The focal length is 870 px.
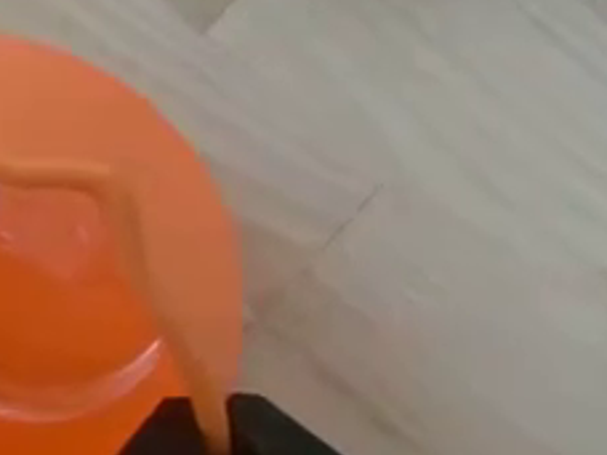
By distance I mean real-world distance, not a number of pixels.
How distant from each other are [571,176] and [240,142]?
5.8cm

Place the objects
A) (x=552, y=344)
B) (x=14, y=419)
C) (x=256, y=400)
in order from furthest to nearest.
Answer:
(x=552, y=344) > (x=14, y=419) > (x=256, y=400)

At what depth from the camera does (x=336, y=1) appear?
169 millimetres

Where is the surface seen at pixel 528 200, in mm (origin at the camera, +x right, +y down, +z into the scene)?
(38, -4, 163)

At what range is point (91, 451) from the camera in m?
0.133

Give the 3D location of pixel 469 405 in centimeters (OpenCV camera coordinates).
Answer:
(2.8, 3.2, 16.0)

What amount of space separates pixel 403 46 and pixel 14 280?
3.25 inches

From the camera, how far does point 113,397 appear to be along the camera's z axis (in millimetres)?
137

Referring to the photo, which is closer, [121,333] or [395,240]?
[121,333]

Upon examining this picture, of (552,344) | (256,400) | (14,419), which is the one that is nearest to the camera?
(256,400)

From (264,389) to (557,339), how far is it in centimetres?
5.1

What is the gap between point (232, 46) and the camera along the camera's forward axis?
6.68 inches

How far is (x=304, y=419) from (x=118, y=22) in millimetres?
86

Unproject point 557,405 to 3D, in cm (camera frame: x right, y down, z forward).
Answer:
(4.2, 3.1, 15.9)

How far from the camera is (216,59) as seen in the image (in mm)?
170

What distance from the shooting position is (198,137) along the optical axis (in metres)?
0.168

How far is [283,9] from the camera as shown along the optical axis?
17.0cm

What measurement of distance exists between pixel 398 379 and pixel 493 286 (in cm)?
2.3

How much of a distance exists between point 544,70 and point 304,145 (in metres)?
0.043

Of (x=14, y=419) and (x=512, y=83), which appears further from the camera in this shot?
(x=512, y=83)

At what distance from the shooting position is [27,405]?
0.138m

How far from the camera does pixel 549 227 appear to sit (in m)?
0.162

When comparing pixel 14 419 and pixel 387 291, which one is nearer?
pixel 14 419
